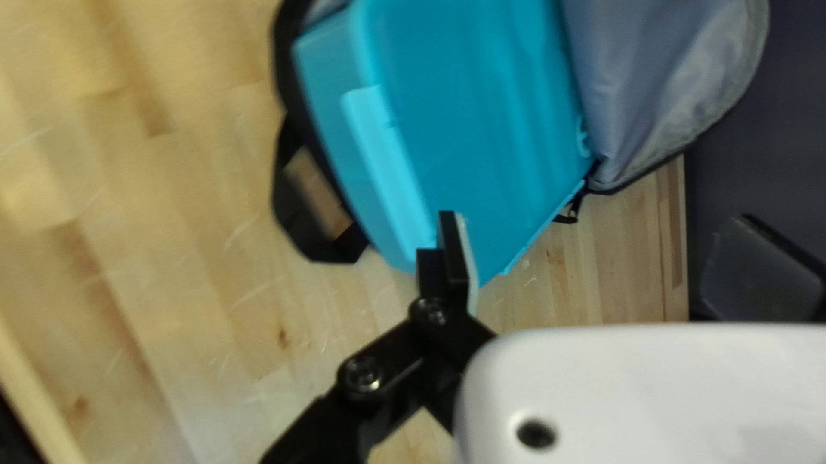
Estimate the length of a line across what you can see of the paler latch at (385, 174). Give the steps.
True size ≈ 2.4 cm
Edges: (371, 180), (411, 164)
Size in the image = √((411 − 371)² + (180 − 164)²) = 43 px
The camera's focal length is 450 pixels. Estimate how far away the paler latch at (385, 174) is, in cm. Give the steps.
Depth = focal length × true size / size in the image = 450 × 2.4 / 43 = 25.1 cm
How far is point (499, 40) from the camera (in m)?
0.284
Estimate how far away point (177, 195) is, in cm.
30.7
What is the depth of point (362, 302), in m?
0.398
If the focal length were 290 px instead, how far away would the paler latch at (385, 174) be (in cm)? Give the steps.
Depth = focal length × true size / size in the image = 290 × 2.4 / 43 = 16.2 cm
